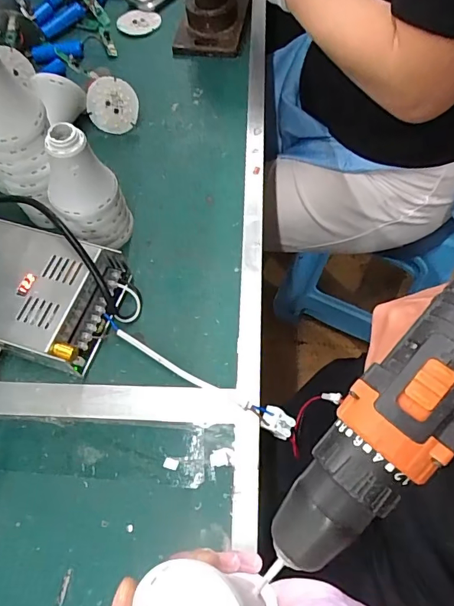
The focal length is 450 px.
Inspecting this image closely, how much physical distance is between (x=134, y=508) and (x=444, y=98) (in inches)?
19.20

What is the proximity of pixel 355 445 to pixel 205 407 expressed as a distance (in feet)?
0.638

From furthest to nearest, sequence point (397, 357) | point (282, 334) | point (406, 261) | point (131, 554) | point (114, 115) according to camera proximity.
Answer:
point (282, 334), point (406, 261), point (114, 115), point (131, 554), point (397, 357)

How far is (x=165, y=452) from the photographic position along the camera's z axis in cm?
38.1

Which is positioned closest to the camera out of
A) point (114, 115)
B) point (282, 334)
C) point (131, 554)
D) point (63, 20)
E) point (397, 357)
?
point (397, 357)

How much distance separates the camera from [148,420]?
1.294ft

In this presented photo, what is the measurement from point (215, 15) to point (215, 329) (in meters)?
0.429

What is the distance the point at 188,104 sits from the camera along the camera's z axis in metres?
0.567

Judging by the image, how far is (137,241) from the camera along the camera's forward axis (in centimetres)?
48.0

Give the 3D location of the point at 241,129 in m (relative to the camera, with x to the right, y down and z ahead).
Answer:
(0.017, -0.214, 0.555)

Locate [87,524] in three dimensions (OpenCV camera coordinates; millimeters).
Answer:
(-113, 179, 360)

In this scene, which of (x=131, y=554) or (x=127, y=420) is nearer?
(x=131, y=554)

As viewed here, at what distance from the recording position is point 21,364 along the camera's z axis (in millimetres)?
420

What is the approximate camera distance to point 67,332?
15.92 inches

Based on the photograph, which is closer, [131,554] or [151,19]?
[131,554]

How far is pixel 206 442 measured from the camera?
0.382 metres

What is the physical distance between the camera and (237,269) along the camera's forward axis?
456mm

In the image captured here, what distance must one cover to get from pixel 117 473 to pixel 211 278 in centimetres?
20.0

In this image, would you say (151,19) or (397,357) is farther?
(151,19)

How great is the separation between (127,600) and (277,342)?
0.966 metres

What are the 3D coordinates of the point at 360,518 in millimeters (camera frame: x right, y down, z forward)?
(65, 105, 219)

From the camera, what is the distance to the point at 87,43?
61.1cm

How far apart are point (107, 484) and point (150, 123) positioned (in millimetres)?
414
